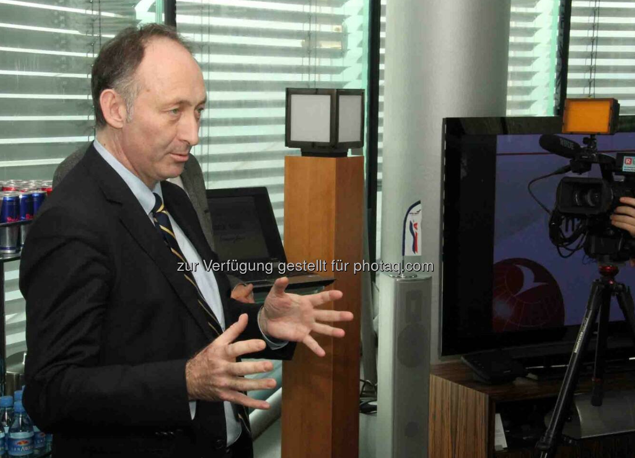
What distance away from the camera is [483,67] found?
3317mm

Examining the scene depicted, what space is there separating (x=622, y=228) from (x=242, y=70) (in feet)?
7.41

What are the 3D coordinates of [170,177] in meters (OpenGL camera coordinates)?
(-0.30, 0.11, -1.66)

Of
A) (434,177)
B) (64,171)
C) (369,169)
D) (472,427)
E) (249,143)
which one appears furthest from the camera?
(369,169)

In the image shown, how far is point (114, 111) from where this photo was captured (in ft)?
5.24

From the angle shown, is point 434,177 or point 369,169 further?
point 369,169

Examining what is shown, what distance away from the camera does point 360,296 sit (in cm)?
303

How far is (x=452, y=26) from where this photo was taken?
3300 millimetres

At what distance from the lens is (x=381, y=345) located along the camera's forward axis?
2.58 metres

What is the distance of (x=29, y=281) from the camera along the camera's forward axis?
55.2 inches

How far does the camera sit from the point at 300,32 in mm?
4585

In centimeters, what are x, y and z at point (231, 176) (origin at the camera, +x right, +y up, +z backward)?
(-44, 26, -408)

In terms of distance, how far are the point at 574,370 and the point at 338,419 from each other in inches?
35.5

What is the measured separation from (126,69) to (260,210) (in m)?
1.49

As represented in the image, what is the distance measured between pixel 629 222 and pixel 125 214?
62.1 inches

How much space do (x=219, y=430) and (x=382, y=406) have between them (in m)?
1.07

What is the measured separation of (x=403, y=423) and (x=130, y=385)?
1.39 m

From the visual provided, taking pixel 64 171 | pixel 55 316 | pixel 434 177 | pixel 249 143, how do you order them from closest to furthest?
pixel 55 316
pixel 64 171
pixel 434 177
pixel 249 143

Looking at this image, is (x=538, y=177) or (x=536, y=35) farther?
(x=536, y=35)

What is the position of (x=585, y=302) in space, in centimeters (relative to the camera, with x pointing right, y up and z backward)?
(100, -27, -300)

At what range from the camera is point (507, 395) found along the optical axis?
258cm

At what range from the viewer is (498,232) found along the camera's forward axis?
9.22ft

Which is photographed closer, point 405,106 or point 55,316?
point 55,316
